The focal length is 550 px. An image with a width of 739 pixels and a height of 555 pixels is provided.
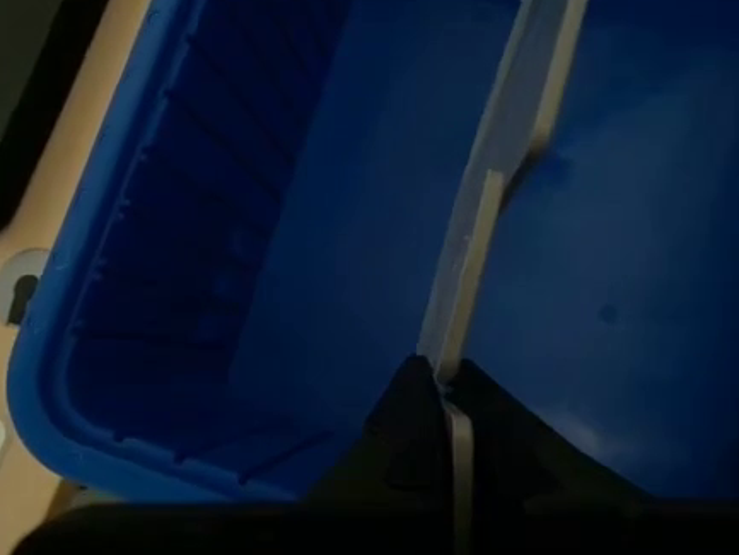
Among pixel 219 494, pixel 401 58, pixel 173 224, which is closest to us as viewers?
pixel 219 494

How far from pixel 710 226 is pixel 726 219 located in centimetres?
1.1

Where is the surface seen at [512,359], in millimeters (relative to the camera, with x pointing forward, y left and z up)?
(378, -100, -57)

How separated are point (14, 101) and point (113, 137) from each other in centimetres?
26.7

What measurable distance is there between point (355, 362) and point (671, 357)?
0.213 metres

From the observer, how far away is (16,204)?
0.483 metres

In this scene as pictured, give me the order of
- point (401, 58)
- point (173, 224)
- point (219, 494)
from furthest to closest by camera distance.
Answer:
1. point (401, 58)
2. point (173, 224)
3. point (219, 494)

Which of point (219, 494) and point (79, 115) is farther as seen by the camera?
point (79, 115)

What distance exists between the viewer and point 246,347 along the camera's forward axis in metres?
0.399

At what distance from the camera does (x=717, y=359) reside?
13.90 inches

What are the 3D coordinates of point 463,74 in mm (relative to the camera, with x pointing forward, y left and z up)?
(404, -69, 149)

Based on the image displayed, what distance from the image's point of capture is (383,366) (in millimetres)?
378

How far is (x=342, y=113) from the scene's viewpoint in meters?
0.417

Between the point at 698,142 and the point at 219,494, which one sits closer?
the point at 219,494

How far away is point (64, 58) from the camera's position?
1.573 ft

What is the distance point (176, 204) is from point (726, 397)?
361 mm

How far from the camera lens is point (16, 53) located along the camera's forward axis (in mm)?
466

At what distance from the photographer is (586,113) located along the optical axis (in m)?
0.398

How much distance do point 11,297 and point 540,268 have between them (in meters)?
0.425

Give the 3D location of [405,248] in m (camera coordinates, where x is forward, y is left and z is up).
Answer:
(0.390, -0.026, 0.020)

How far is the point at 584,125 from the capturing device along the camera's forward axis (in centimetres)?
39.6

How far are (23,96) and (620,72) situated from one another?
1.540ft
